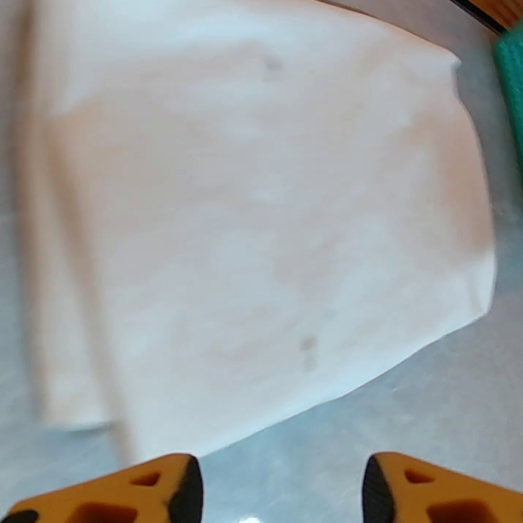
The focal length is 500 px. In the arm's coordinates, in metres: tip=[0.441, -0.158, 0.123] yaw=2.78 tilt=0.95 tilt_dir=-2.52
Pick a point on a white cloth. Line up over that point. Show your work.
White cloth: at (257, 210)
Where the gripper would land: (70, 391)
Error right in the image ≈ 0.090 m
Error up in the image ≈ 0.089 m
Image right, in the arm's axes = (cos(yaw), sin(yaw)) = (cos(2.78), sin(2.78)) = (-0.935, 0.354)
Image up, in the arm's axes = (-sin(yaw), cos(yaw)) = (-0.354, -0.935)
Move = error right * image right + error up * image up = 0.090 * (-0.935, 0.354) + 0.089 * (-0.354, -0.935) = (-0.116, -0.051) m
New position = tip + move = (0.441, -0.158) + (-0.116, -0.051) = (0.325, -0.209) m
Length of the move = sqrt((-0.116)^2 + (-0.051)^2) = 0.127 m
Lined up before moving (within 0.02 m)? 0.127 >= 0.02, so no
